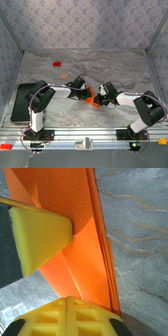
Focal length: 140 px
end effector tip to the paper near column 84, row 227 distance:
52 millimetres
